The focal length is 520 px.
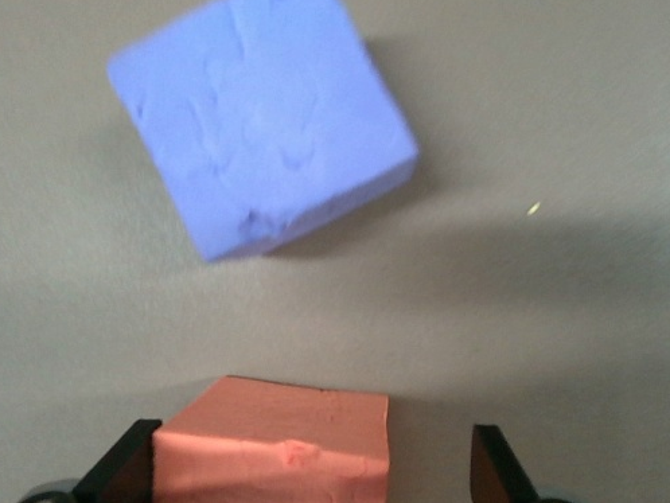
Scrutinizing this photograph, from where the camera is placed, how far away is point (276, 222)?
133 mm

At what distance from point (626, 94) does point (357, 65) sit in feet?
0.352

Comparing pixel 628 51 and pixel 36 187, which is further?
pixel 36 187

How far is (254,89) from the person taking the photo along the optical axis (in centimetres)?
13.1

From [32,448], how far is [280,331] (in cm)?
10.6

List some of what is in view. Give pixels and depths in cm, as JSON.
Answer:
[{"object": "orange block", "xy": [273, 480], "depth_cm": 13.2}, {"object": "purple-blue cube", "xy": [261, 104], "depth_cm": 13.1}]

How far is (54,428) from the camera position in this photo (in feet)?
0.653

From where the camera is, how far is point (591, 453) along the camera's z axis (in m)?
0.181

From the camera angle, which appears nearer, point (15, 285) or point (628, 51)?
point (628, 51)

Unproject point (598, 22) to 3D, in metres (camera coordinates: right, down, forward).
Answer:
(0.091, -0.080, 0.178)

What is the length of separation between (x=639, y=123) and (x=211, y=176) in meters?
0.146

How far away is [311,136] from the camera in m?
0.131

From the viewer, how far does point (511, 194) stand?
18.2 centimetres

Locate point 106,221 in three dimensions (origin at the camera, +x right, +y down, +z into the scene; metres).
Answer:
(-0.084, -0.011, 0.195)

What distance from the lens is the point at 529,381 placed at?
0.183 metres

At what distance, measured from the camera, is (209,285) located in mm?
192

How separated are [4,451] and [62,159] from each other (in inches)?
4.48
